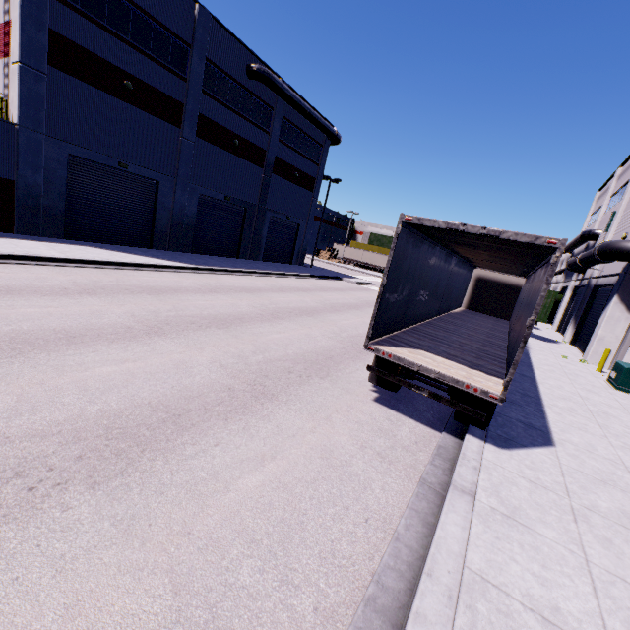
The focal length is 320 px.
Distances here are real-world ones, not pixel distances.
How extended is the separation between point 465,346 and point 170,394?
7.49 m

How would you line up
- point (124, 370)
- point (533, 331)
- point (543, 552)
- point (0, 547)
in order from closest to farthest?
point (0, 547) < point (543, 552) < point (124, 370) < point (533, 331)

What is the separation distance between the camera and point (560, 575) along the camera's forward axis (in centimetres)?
347

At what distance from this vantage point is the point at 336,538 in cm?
358

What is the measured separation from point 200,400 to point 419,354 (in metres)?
4.54

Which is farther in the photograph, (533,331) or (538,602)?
(533,331)

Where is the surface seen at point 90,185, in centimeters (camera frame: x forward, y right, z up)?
(1761, -1257, 724)

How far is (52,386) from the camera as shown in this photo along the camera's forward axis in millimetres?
5066

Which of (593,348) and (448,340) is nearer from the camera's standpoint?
(448,340)

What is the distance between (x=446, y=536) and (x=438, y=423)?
3.47m

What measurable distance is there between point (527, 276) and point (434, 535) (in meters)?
14.8

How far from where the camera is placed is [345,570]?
3.25 metres

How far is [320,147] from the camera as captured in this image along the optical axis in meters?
32.7

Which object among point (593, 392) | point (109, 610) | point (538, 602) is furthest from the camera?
point (593, 392)

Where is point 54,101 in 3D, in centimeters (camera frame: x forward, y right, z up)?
(1513, -1251, 1024)

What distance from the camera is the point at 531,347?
17484mm

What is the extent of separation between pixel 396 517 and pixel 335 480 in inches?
35.3

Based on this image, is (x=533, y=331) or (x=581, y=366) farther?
(x=533, y=331)

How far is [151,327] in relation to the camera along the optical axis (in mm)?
8438

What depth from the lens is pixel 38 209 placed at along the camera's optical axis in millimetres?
15695

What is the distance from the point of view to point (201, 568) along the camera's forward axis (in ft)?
9.70

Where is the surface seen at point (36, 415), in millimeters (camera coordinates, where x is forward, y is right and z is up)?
(4363, -3852, -1398)

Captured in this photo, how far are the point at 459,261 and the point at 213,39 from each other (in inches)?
835
